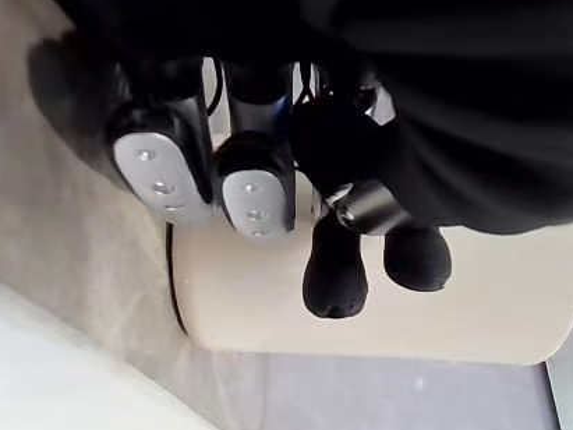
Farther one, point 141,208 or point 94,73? Point 141,208.
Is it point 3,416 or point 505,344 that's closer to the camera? Point 3,416.
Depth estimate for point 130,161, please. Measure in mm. 98 millimetres.
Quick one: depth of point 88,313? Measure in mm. 99 millimetres.
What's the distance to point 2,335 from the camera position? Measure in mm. 80 millimetres.
